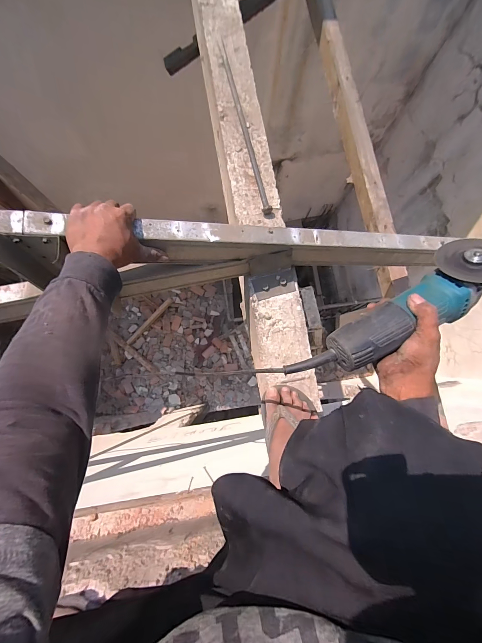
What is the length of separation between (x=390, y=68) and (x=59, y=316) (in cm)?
262.5

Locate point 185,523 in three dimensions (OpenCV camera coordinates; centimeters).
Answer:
(-13.8, 49.9, 70.9)

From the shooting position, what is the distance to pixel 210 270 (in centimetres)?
59.0

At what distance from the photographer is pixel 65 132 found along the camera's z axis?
1936 millimetres

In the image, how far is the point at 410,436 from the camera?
18.4 centimetres

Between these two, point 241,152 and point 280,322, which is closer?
point 280,322

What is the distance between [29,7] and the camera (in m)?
1.317

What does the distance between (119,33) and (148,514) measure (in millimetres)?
2361

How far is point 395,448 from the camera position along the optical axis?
0.180 metres

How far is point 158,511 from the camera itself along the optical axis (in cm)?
73.3

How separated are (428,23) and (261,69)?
1027 millimetres

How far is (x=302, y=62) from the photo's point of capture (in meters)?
1.807

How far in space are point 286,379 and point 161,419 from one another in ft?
7.230

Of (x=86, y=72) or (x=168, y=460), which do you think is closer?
(x=168, y=460)

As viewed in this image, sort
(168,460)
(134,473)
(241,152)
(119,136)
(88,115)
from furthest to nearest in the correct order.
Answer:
(119,136), (88,115), (168,460), (134,473), (241,152)

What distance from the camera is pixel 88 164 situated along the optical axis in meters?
2.182

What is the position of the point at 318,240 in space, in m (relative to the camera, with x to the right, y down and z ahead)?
(0.156, -0.164, 0.577)

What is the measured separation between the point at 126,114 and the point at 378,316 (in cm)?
249.5

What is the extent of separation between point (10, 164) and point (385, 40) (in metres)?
2.516

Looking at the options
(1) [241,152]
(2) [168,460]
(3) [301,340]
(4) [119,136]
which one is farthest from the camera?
(4) [119,136]

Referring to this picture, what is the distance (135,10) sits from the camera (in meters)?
1.597

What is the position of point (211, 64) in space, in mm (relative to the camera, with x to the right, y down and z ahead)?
(-73, -646, 720)

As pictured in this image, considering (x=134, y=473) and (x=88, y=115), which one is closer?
(x=134, y=473)
